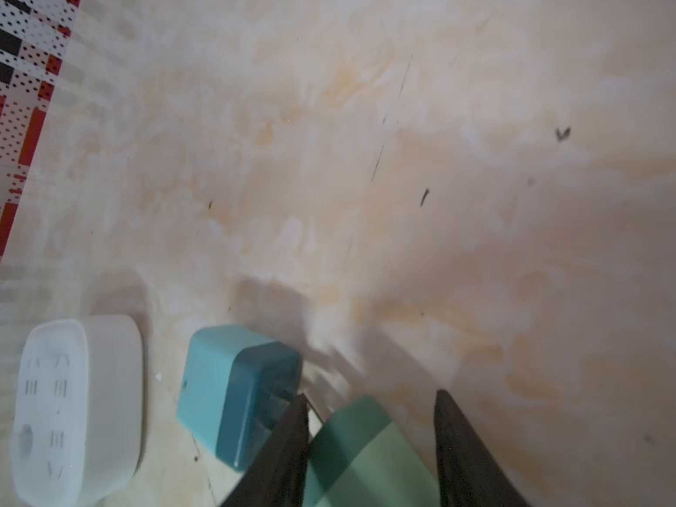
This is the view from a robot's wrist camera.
Were the wrist camera rolled upside down about its lens axis, would the teal plug at 234,389 show up to the left or right of the white socket cube at 75,412?
A. left
B. right
=> A
If the white socket cube at 75,412 were slid straight toward the teal plug at 234,389, would it move right or left across the image?
A. right
B. left
=> A
